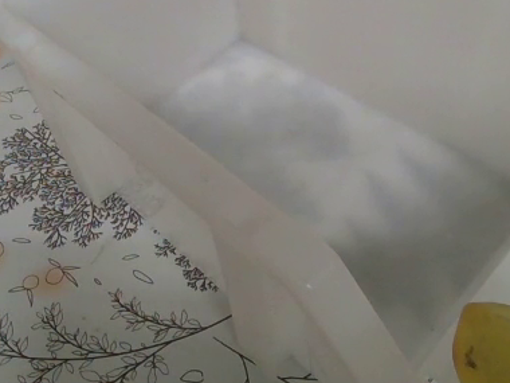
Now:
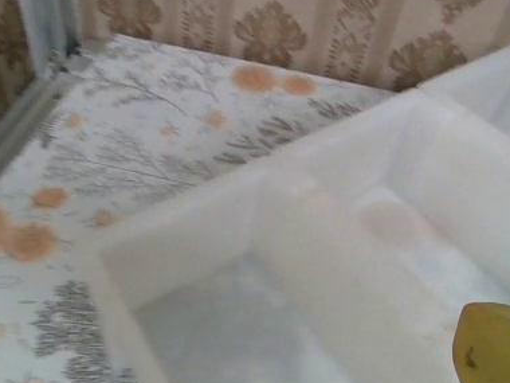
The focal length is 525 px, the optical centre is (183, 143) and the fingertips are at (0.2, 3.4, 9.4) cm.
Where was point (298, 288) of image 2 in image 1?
[313, 45]
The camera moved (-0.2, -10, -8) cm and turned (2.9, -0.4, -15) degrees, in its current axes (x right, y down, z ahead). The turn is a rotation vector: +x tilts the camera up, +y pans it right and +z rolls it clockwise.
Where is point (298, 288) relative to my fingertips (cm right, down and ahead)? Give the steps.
Match in image 1: (313, 45)
Lens distortion: small
Corrected for the turn = (313, 45) rotated by (-2.9, 0.4, 15) degrees = (333, 109)
Shift in y = 109 - 288 = -179 px
Pixels from centre = 109 - 143 = -34 px
Depth = (focal length · move down - pixels from centre · move ahead) / shift = (525 · (-10) - (-34) · (-8)) / (-179) = (-5250 - 272) / (-179) = -5522 / (-179) = 30.8 cm
Right of the camera = (x - centre x) · depth / focal length = (298 - 183) · 30.8 / 525 = 6.7 cm
Down from the camera = (y - centre y) · depth / focal length = (288 - 143) · 30.8 / 525 = 8.5 cm
Offset = (right, down, depth) - fingertips = (6.7, 8.5, 30.8) - (0.2, 3.4, 9.4) = (6.5, 5.1, 21.4) cm
Between the fingers? no
